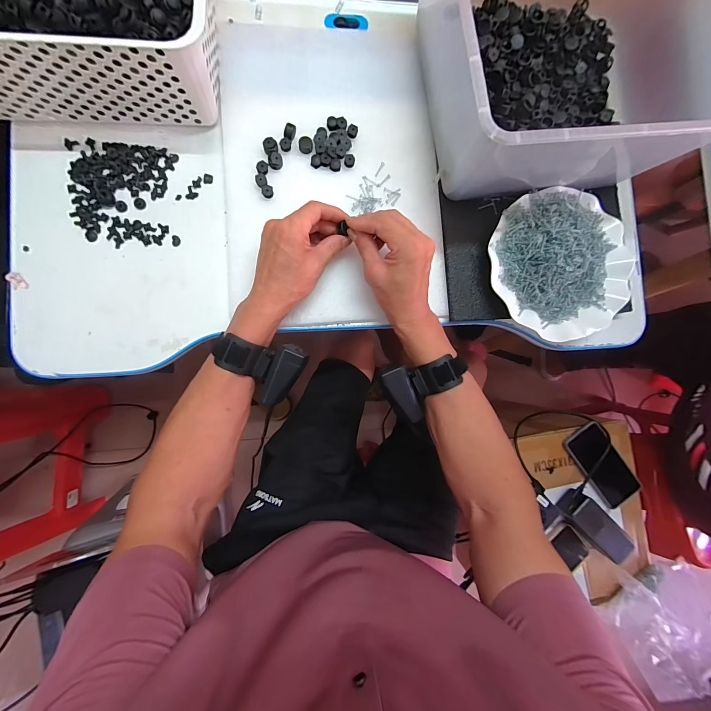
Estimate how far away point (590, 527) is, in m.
0.58
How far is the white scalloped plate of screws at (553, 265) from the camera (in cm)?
39.5
